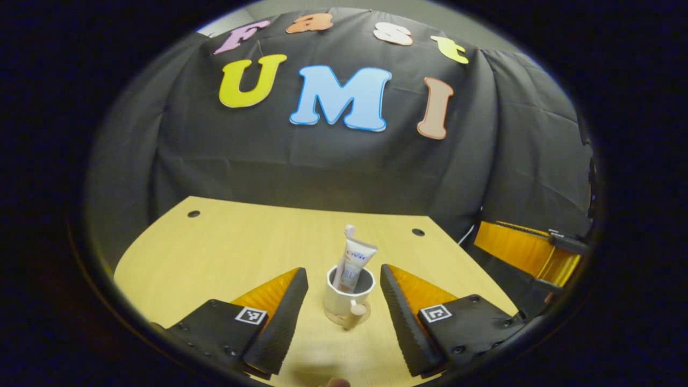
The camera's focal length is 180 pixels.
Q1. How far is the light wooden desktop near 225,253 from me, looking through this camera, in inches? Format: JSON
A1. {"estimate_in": 14.7}

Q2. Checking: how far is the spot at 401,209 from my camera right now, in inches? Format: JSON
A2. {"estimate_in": 29.4}

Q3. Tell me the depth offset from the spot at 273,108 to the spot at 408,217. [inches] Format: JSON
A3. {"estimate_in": 9.6}

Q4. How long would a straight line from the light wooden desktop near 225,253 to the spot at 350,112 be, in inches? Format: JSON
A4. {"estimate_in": 25.8}

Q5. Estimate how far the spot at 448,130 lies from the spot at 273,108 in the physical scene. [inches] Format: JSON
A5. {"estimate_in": 26.6}

